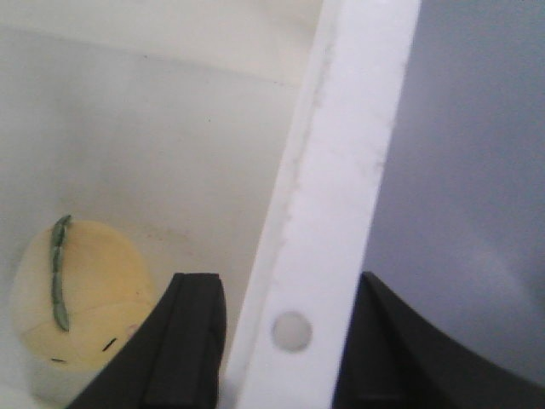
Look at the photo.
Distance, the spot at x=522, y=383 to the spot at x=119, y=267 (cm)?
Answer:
approximately 22.9 centimeters
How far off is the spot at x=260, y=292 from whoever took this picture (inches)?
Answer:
approximately 2.8 inches
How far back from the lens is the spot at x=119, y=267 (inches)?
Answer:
approximately 9.9 inches
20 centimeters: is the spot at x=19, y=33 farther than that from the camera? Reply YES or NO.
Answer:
YES
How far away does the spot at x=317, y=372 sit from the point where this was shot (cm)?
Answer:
approximately 6.6 centimeters
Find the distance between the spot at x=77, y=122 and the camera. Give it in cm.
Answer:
approximately 32.0 centimeters
